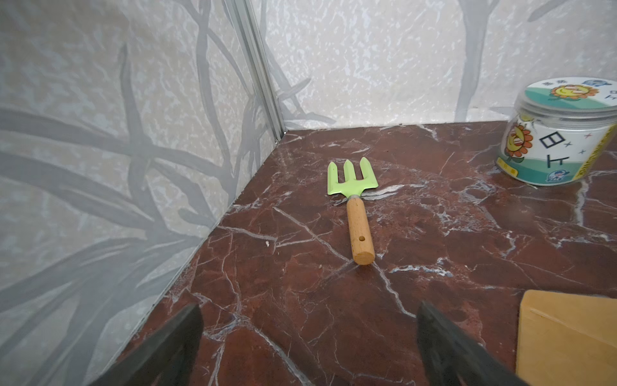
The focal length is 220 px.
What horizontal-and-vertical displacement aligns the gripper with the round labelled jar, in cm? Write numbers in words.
Right: twenty-five centimetres, then up: five centimetres
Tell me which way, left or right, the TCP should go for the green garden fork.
Right
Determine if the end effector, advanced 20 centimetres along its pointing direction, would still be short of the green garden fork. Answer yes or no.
No
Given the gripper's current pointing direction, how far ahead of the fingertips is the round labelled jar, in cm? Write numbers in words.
Fifteen centimetres
